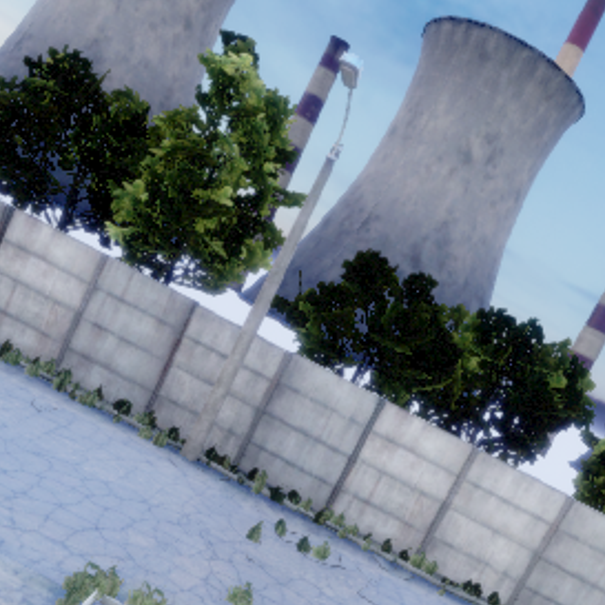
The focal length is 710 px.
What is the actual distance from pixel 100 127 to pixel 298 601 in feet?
56.7

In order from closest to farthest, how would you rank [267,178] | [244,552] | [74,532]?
1. [74,532]
2. [244,552]
3. [267,178]

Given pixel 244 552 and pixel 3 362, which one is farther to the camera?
pixel 3 362

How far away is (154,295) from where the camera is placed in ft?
67.4

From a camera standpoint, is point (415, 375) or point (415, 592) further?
point (415, 375)

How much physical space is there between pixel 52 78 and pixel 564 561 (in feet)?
73.8

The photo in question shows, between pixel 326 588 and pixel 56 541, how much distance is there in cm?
583

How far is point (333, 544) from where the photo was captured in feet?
57.1

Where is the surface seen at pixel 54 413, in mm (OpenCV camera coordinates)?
(-5974, 2824, 17652)

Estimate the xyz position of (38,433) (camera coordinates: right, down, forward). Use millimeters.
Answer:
(-5732, 2980, 15872)

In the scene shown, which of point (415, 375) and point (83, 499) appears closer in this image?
point (83, 499)

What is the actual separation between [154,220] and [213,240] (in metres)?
1.99

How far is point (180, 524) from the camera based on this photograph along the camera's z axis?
47.1 feet

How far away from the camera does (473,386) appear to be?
23.5 metres

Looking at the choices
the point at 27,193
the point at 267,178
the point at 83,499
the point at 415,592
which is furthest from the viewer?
the point at 27,193

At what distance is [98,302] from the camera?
20.8m

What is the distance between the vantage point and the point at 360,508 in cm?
1920

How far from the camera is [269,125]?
2364 cm

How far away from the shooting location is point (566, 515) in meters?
18.1

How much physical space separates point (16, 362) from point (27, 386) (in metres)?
1.57

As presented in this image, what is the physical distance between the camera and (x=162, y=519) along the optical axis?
46.5 feet

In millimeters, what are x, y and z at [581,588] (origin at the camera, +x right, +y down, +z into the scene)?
(7745, 7889, 17942)

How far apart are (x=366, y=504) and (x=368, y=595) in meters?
4.32
